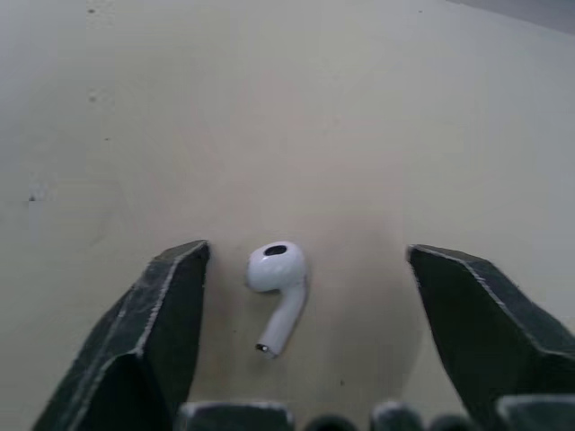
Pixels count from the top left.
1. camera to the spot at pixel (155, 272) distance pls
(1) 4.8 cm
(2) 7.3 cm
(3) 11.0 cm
(2) 7.3 cm
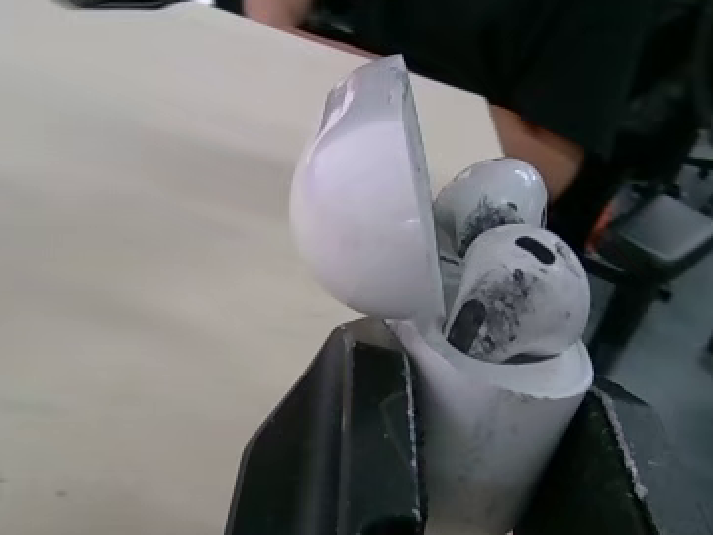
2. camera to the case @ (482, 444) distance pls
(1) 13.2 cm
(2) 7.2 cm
(2) 7.2 cm
